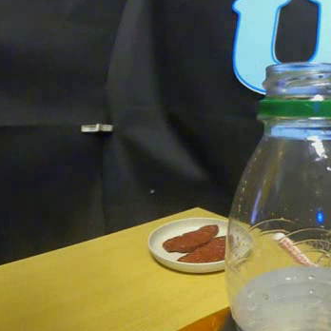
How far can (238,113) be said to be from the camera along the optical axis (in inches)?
28.64

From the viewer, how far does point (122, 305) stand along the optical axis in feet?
1.365

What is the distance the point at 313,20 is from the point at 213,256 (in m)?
0.571

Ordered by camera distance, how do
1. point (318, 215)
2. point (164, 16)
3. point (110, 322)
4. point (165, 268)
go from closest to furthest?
point (318, 215) → point (110, 322) → point (165, 268) → point (164, 16)

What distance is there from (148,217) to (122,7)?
2.787 feet

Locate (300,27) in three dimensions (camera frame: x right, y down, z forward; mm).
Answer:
(252, -348, 565)

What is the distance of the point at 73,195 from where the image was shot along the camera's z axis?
1.064 metres

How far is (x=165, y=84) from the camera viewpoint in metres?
0.945

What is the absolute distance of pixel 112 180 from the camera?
3.531ft

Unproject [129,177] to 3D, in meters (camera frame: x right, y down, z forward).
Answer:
(-0.123, 0.043, 1.057)

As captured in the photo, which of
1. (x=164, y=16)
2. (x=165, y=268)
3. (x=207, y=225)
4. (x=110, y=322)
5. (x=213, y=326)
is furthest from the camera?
(x=164, y=16)

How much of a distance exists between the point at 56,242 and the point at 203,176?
1.978ft

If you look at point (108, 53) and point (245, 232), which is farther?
point (108, 53)

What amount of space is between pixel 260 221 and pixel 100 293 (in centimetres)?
43.9

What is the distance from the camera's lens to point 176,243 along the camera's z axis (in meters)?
0.570

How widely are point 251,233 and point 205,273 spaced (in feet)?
1.425

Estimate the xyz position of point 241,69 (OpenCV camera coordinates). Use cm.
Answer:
(16.4, -26.3, 70.4)

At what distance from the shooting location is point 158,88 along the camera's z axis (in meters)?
0.983

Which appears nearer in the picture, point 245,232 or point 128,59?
point 245,232

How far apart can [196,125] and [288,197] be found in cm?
78.1

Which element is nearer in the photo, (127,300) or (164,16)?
(127,300)

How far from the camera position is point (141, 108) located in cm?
101.0

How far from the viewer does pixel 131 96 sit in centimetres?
102.2
